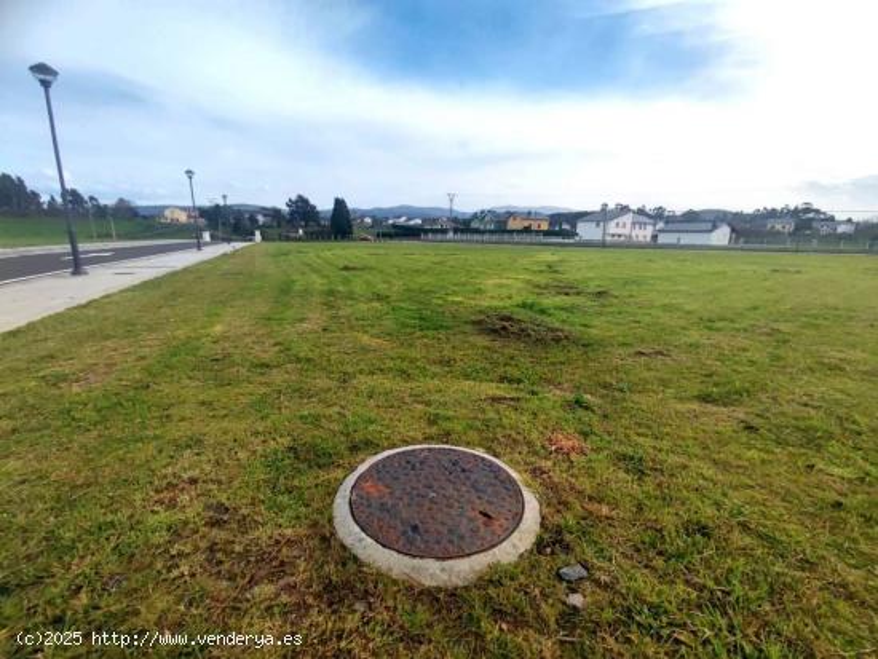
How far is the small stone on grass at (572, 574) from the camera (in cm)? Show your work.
Edges: (559, 577), (586, 569)
Real span ≈ 13.5 cm
Span in pixels = √((586 − 559)² + (577 − 569)²) = 28 px
Focal length ≈ 410 px
Distance = focal length × real span / span in pixels = 410 × 13.5 / 28 = 197.7 cm
